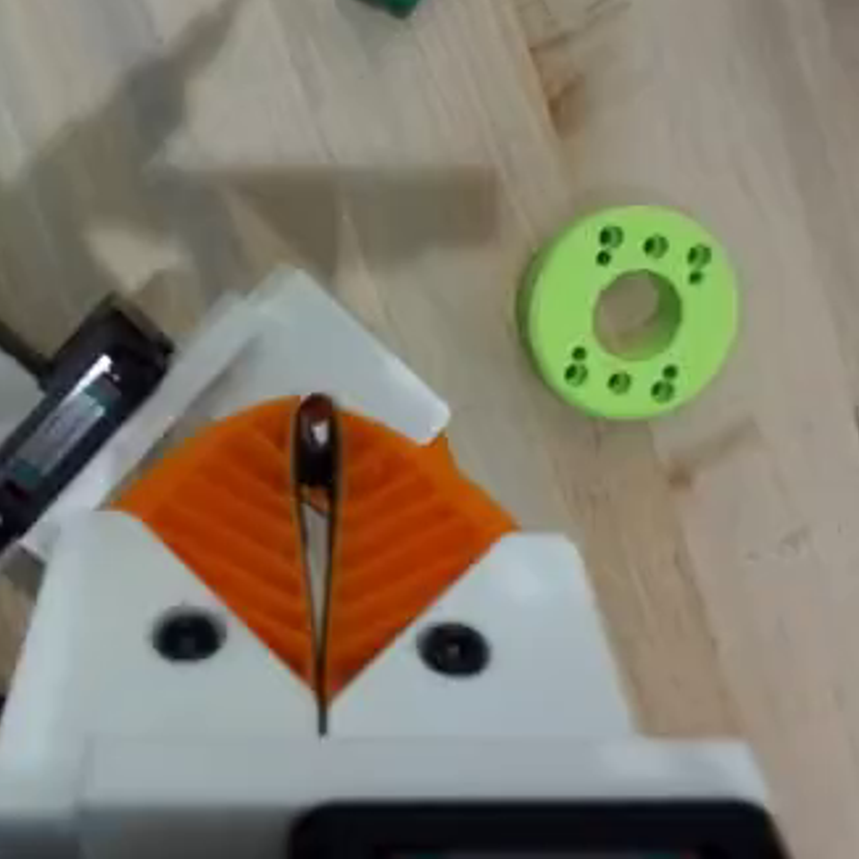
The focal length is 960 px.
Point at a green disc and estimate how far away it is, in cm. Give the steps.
Position in the image: (633, 380)
Opposite edges: (520, 312), (736, 312)
Span in the image = 736 - 520 = 216 px
True span ~ 9.0 cm
Distance = focal length * true span / span in the image = 960 * 9.0 / 216 = 40.0 cm
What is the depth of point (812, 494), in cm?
43.5
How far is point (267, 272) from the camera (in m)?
0.398
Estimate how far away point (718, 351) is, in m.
0.399
